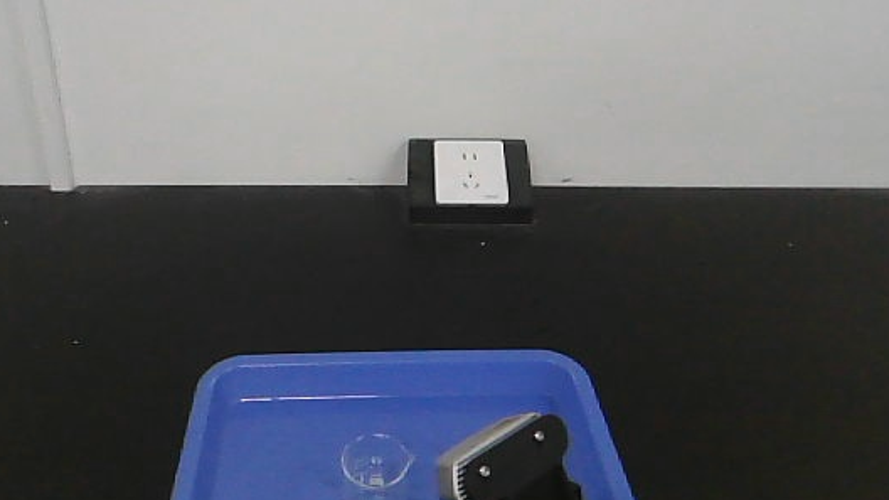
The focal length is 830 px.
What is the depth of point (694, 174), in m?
1.062
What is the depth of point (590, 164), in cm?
104.7
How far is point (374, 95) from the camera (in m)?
1.013
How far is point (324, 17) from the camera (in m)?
0.968
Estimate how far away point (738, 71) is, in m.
1.007
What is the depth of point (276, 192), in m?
1.045
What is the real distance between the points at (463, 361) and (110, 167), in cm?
55.4
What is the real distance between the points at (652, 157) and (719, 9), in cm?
19.9
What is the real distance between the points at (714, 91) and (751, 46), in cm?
6.8
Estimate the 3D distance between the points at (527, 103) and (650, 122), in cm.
15.4
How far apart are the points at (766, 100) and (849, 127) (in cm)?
10.7
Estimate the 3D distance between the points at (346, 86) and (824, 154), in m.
0.605
